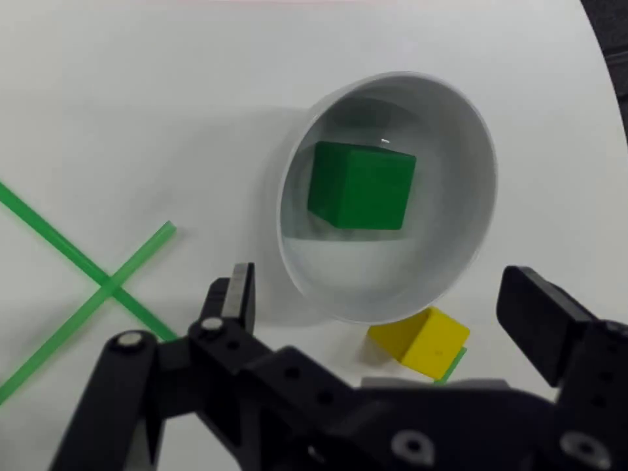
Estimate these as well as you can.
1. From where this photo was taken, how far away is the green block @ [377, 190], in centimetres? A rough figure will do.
29
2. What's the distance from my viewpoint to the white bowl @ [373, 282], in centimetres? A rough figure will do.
35
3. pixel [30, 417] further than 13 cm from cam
Yes
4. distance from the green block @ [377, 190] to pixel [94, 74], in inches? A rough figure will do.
7
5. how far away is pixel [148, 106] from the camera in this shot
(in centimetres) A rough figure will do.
27
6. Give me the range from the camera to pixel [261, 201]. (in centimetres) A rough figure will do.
32
